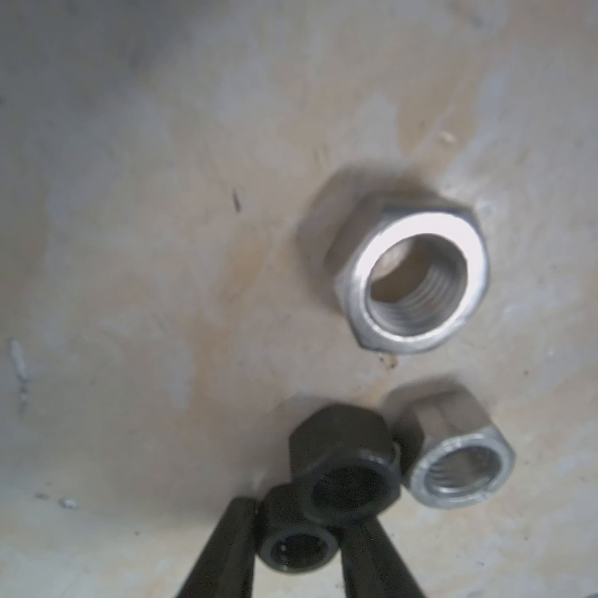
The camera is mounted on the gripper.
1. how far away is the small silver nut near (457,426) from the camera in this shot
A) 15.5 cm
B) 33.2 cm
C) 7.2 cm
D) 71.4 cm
C
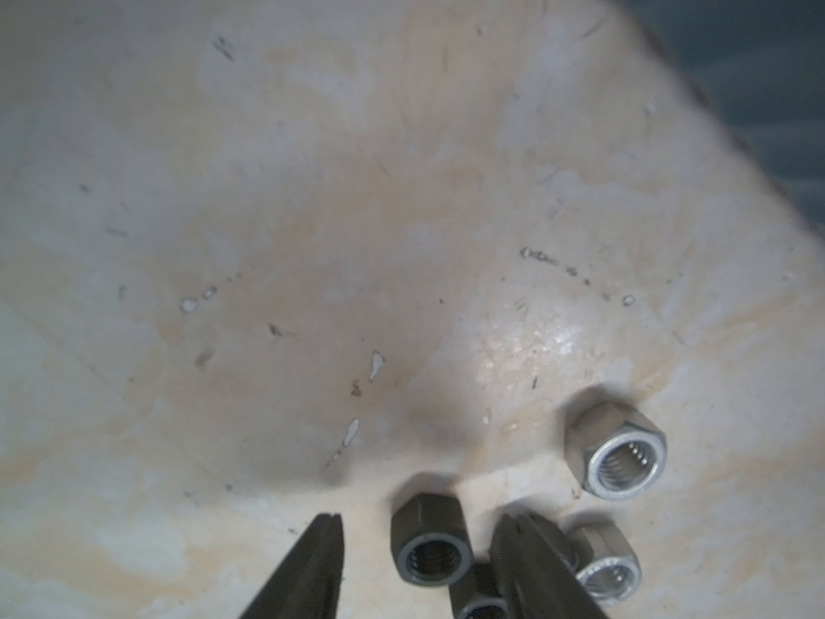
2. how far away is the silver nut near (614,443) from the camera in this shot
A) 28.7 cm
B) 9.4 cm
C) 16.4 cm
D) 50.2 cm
B
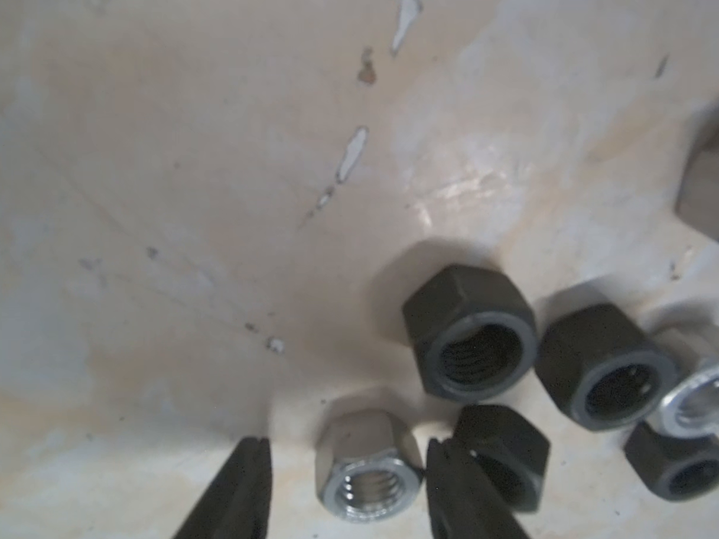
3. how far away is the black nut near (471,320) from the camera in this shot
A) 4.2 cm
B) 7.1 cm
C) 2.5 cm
B
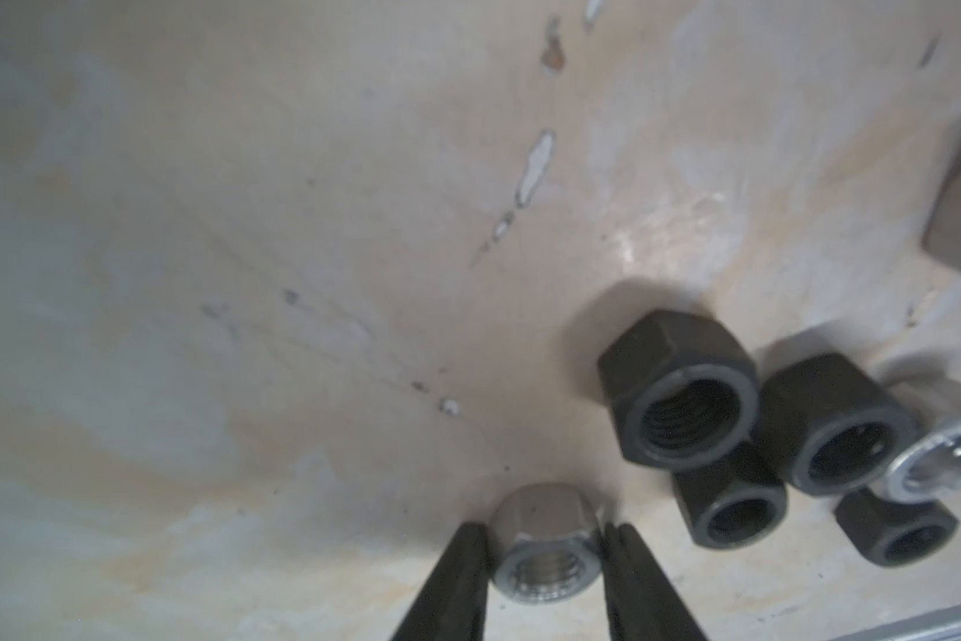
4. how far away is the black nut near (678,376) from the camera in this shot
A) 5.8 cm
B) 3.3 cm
A
